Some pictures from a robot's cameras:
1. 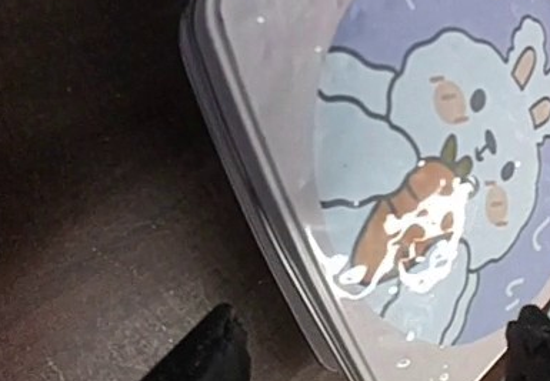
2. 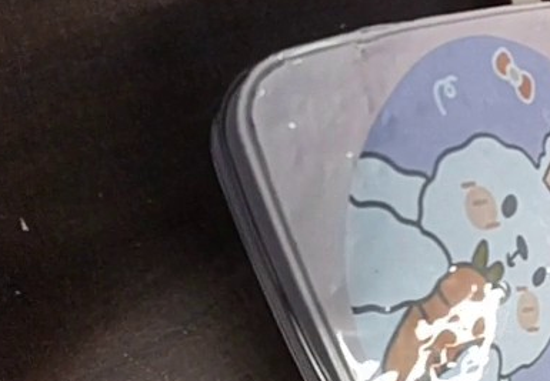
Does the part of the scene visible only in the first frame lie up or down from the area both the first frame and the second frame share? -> down
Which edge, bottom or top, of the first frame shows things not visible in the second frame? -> bottom
